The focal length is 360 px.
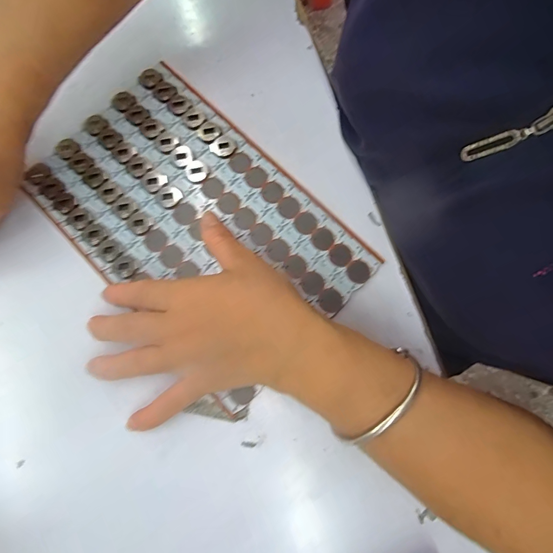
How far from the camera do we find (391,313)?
26.8 centimetres

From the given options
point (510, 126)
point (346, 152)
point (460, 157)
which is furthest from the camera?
point (346, 152)

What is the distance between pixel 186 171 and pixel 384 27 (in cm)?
16.8

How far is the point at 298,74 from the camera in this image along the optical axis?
12.50 inches

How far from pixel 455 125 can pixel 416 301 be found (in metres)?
0.125

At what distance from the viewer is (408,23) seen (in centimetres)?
18.9

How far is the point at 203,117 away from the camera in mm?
298

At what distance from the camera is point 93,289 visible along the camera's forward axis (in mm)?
317

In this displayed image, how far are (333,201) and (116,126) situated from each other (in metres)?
0.189

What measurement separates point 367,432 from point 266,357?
0.230ft

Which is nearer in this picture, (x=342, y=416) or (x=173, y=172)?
(x=342, y=416)

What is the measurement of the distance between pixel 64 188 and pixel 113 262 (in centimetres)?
7.6

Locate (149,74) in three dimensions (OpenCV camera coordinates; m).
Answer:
(-0.106, -0.170, 0.305)

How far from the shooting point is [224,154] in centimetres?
29.3

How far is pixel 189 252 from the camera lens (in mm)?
280

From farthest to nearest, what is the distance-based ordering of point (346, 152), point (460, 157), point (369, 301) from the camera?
point (346, 152)
point (369, 301)
point (460, 157)

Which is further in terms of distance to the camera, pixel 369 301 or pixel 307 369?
pixel 369 301

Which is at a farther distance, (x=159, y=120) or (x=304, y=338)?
(x=159, y=120)

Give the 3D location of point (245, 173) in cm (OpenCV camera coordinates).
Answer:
(-2.5, -8.2, 29.1)

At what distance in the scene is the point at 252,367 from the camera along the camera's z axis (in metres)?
0.224

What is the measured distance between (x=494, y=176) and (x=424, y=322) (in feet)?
0.382

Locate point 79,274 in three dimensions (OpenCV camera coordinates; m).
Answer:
(-0.170, -0.002, 0.314)

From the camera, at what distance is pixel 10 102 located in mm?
233
